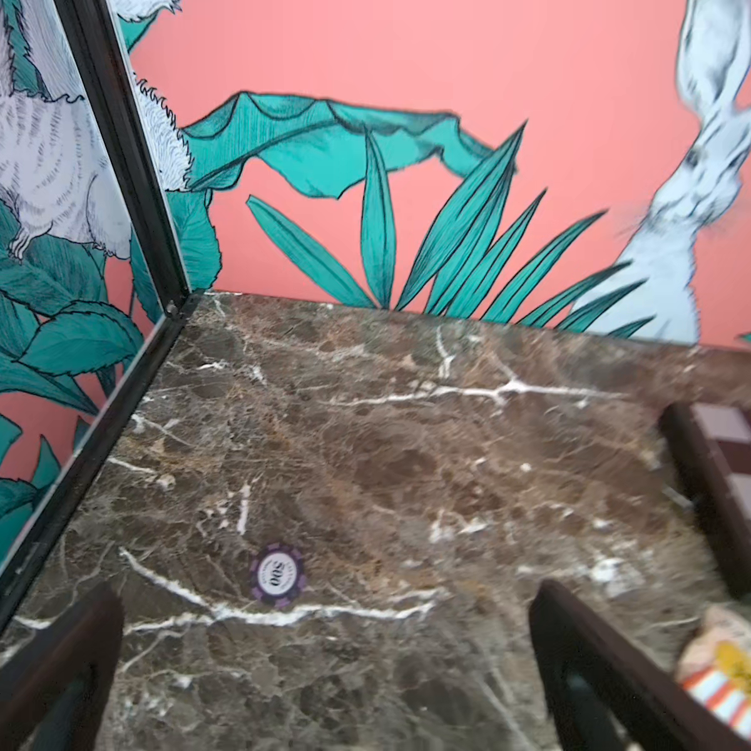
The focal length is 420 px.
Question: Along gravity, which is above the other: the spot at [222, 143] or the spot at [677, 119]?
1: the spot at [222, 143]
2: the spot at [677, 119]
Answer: 2

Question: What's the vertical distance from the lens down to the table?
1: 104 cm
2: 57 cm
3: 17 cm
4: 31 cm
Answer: 4

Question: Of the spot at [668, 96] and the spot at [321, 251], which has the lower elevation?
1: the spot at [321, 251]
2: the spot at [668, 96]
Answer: 1

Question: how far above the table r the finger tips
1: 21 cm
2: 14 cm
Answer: 1

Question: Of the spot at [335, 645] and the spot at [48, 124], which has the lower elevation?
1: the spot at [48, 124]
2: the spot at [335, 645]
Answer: 2

